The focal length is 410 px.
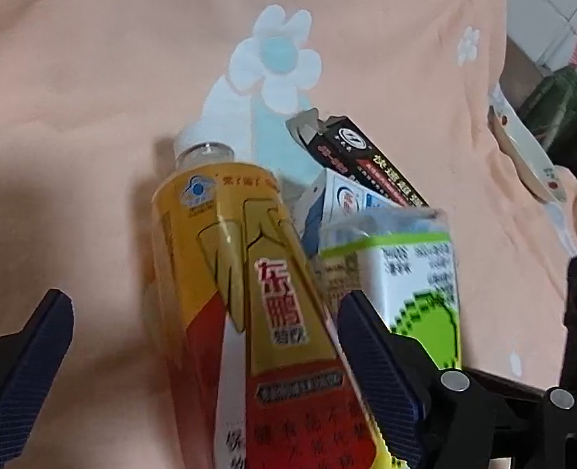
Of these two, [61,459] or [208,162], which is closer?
[61,459]

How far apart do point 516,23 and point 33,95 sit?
738 mm

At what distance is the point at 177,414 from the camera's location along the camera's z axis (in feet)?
0.486

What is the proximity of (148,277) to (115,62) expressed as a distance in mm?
127

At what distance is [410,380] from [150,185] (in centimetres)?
18.2

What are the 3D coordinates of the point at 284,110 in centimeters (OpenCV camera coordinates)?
(-0.2, -9.9, 32.4)

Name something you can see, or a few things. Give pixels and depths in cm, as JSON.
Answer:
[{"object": "orange-red bottle", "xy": [249, 357], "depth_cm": 13.1}]

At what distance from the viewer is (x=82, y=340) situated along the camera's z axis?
0.161m

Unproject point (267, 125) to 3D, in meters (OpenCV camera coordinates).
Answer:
(-0.015, -0.081, 0.302)

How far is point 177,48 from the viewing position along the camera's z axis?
9.43 inches

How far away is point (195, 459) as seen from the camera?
13.0 cm

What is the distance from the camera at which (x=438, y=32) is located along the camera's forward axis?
1.276ft

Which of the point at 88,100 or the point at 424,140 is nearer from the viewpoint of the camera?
the point at 88,100

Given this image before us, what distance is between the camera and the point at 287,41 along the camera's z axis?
31.4 centimetres

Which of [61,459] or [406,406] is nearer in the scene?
[406,406]

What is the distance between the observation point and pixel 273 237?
162 millimetres

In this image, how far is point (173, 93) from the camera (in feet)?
0.836

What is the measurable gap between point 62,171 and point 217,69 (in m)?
0.141
